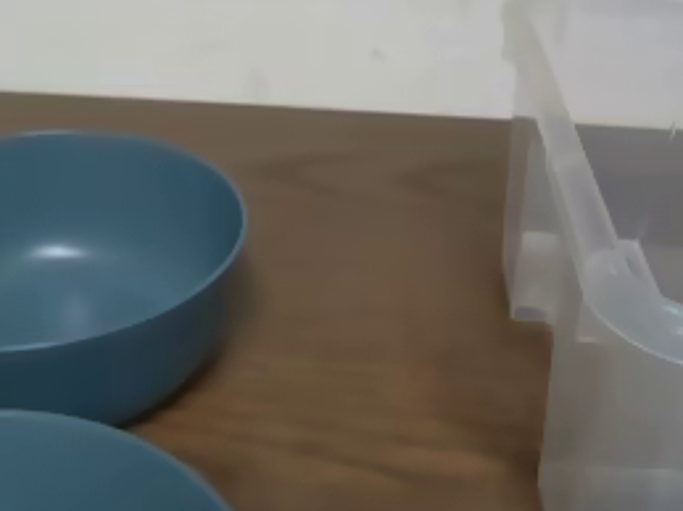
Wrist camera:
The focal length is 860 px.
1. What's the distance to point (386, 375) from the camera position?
14.5 inches
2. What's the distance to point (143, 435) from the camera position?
13.1 inches
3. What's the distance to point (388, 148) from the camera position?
22.0 inches
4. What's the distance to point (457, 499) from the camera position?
12.3 inches
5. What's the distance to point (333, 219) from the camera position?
18.7 inches
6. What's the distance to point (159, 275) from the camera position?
15.8 inches
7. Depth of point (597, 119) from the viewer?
17.0 inches
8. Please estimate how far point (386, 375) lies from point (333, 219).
5.1 inches
